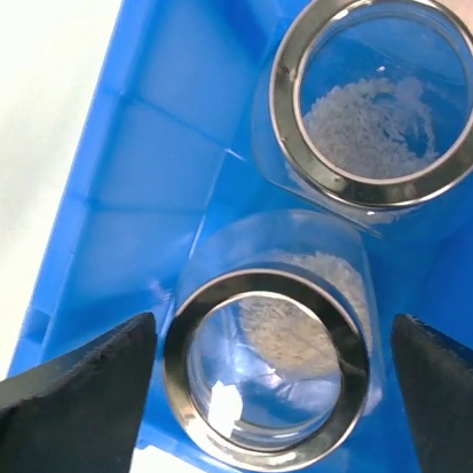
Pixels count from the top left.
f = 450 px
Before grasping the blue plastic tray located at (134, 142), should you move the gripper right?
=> No.
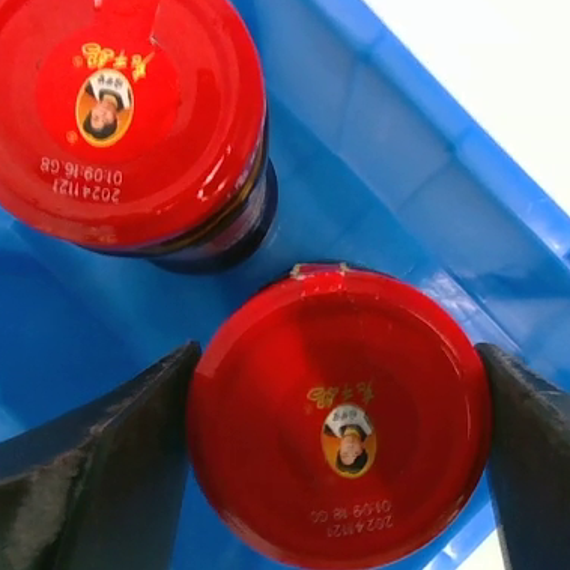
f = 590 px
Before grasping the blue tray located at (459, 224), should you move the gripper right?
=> Yes.
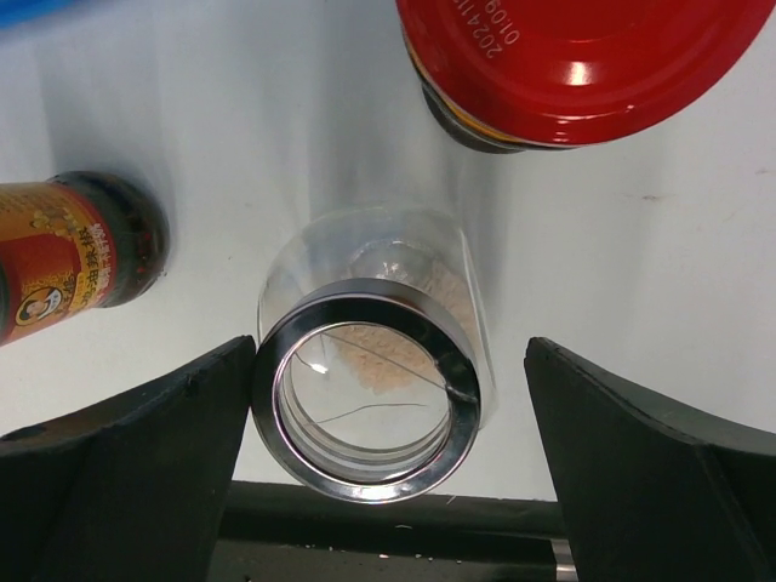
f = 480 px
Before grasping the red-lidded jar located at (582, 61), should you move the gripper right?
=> Yes.
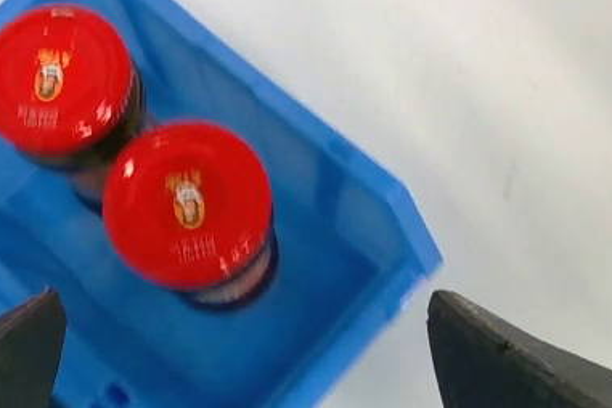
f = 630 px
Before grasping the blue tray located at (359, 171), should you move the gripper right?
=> Yes.
